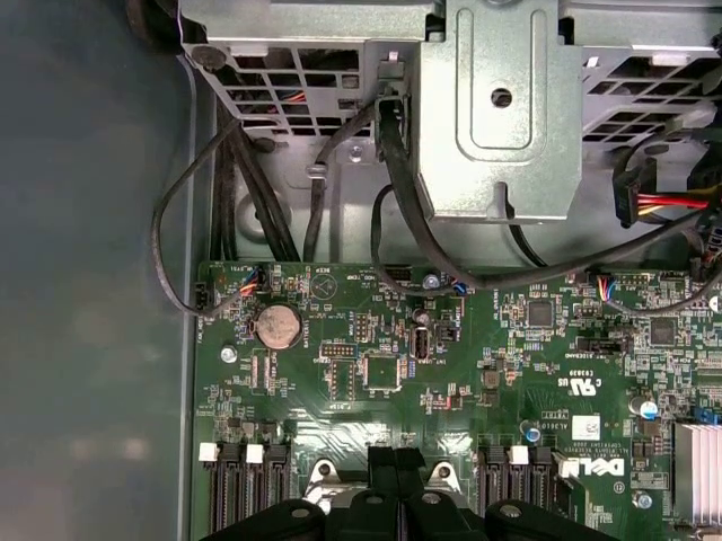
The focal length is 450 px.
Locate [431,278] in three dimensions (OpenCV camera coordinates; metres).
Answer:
(0.033, 0.001, 0.210)

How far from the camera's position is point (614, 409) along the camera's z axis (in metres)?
0.208

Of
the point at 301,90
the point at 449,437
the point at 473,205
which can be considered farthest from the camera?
the point at 449,437

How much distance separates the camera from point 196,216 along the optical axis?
212mm

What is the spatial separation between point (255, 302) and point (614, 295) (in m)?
0.170

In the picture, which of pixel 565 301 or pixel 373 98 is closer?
pixel 373 98

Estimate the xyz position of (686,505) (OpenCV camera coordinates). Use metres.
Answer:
(0.147, 0.104, 0.200)

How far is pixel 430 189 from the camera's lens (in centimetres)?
13.0

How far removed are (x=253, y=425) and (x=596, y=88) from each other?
199 mm

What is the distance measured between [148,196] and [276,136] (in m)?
0.076

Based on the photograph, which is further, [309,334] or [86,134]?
[309,334]

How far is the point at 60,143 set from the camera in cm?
11.9

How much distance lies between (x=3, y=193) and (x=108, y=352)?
0.062 m

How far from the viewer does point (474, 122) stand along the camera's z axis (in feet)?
0.427

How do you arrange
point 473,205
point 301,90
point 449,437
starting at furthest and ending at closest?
1. point 449,437
2. point 301,90
3. point 473,205

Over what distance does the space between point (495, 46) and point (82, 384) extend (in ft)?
0.519

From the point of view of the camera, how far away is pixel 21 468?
10.8 centimetres

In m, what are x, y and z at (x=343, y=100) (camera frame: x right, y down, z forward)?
(-0.007, -0.070, 0.178)

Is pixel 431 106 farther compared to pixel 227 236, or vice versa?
pixel 227 236

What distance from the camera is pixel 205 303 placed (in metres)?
0.204

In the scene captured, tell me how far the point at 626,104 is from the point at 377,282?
0.126 meters

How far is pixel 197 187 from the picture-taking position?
21.2cm

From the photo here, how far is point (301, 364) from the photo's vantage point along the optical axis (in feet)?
0.689
